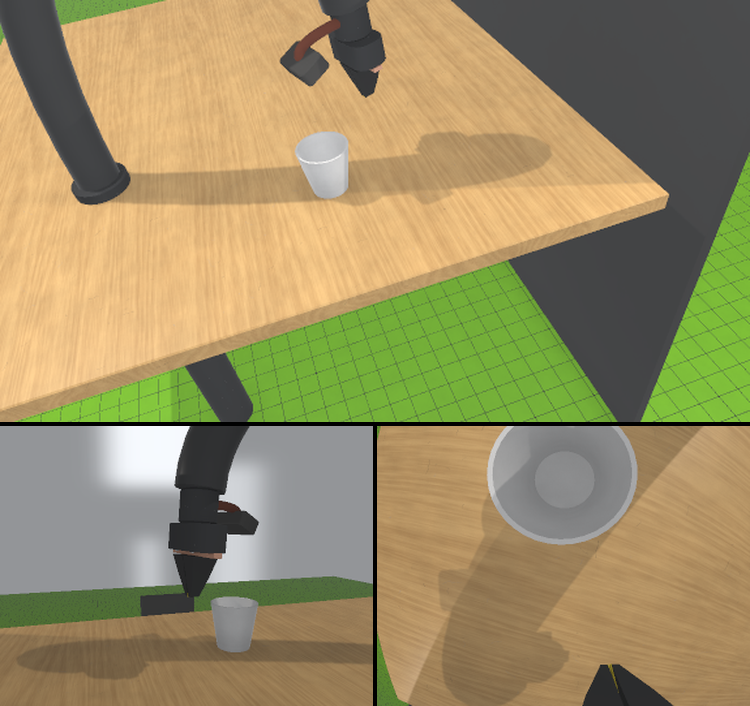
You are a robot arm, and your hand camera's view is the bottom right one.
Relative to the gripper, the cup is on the left.
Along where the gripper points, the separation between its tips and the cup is 94mm.
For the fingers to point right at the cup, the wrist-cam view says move up.
